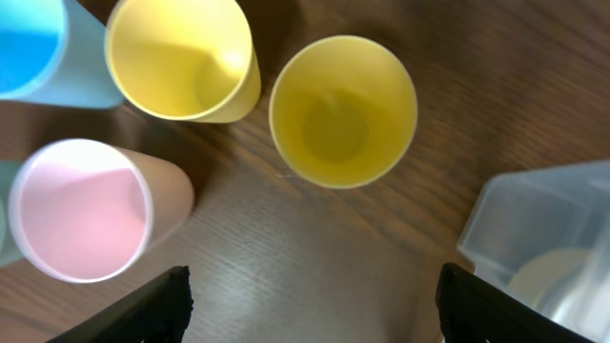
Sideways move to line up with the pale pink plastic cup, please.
5.8 inches to the left.
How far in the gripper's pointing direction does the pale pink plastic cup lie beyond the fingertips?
4.6 inches.
